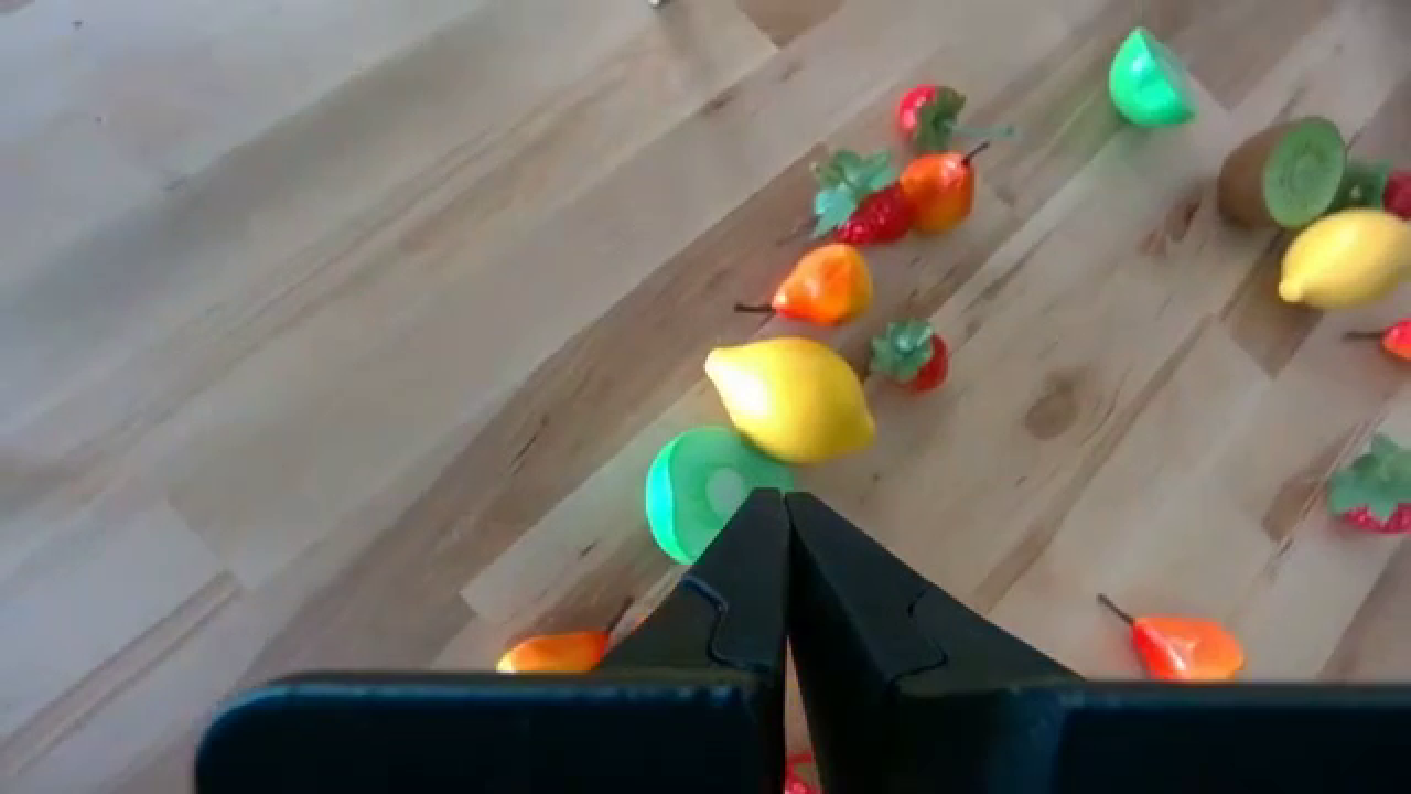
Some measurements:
Any idea how wide the lemon near (x=785, y=382) is?
46 millimetres.

How far is the red fruit near (x=878, y=223) to the lemon near (x=785, y=382)?
90 millimetres.

Find the depth of the strawberry near (x=1370, y=488).
298 millimetres.

Which one is closer up, the red fruit near (x=878, y=223) or the lemon near (x=785, y=382)?
The lemon.

